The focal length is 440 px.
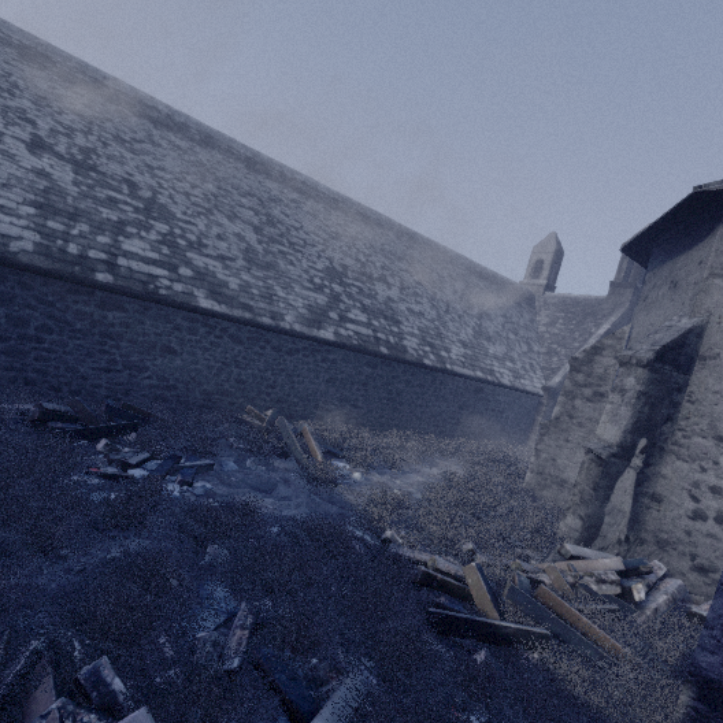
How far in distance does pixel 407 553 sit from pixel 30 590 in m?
4.22

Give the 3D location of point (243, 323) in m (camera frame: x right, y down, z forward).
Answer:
(-2.99, -0.93, 11.09)

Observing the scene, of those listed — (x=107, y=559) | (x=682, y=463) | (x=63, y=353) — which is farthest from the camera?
(x=63, y=353)

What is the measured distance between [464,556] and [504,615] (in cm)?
183

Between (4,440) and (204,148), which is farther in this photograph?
(204,148)

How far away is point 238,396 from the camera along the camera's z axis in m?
11.6

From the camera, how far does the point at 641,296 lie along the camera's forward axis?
11200 mm

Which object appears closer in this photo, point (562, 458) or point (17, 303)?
point (17, 303)

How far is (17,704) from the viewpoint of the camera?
2.77 m

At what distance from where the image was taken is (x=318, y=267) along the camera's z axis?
14790 millimetres

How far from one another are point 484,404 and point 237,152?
44.4ft

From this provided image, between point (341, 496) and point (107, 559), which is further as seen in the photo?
point (341, 496)

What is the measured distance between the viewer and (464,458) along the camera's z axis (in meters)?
13.8

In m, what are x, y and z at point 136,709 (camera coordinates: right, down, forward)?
(-1.50, 2.33, 2.85)

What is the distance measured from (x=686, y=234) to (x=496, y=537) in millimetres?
7660

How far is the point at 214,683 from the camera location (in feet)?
11.0

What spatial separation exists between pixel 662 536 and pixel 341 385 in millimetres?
8583

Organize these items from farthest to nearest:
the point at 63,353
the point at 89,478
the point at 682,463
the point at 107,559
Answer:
the point at 63,353 > the point at 682,463 > the point at 89,478 > the point at 107,559

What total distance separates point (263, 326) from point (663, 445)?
9.12 meters

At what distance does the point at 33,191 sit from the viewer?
9.47 meters

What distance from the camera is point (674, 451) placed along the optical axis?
8.04 meters

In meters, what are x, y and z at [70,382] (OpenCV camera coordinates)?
(-6.18, 0.46, 9.28)

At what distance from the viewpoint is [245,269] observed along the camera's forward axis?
1236cm
